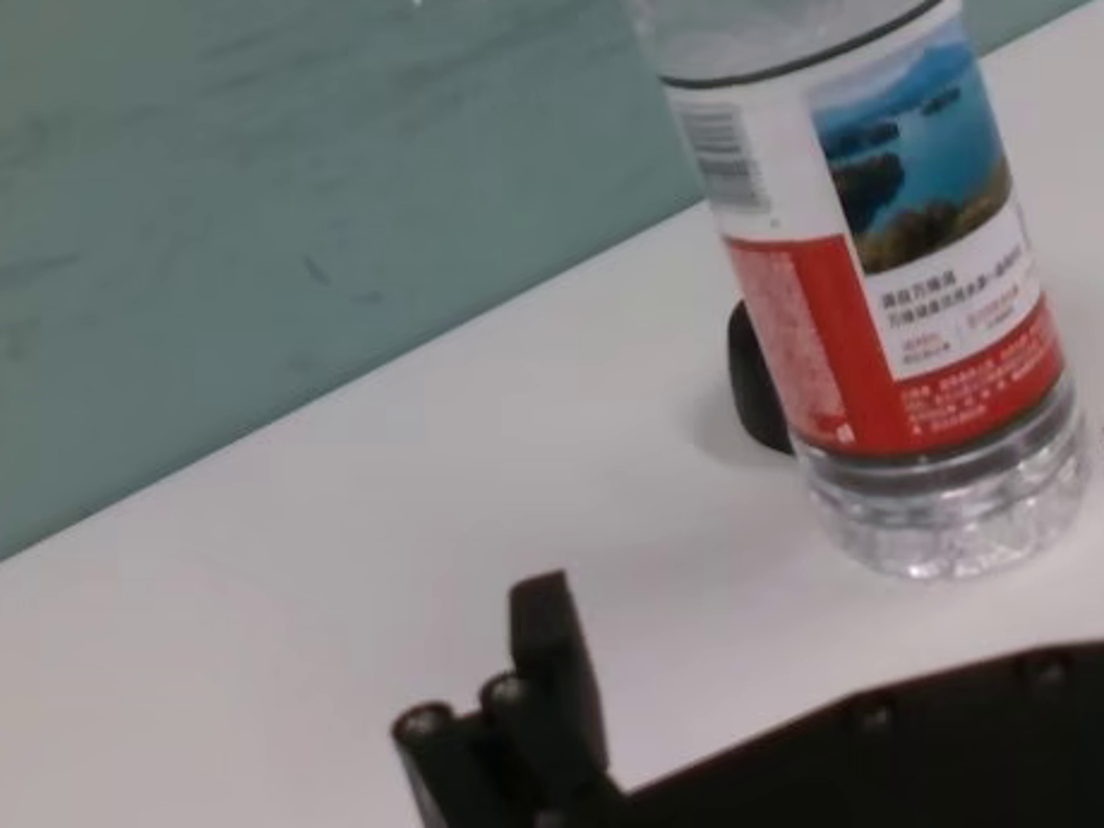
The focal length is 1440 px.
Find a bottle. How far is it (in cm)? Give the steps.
Pixel: (793, 1)
Opposite edges: (692, 155), (978, 71)
Span in pixels = sqrt((978 - 692)**2 + (155 - 71)**2) = 298 px
Real span ~ 5.8 cm
Depth = focal length * real span / span in pixels = 1440 * 5.8 / 298 = 28.0 cm
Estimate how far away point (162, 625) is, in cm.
44.1
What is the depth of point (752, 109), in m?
0.283
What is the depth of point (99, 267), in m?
0.530
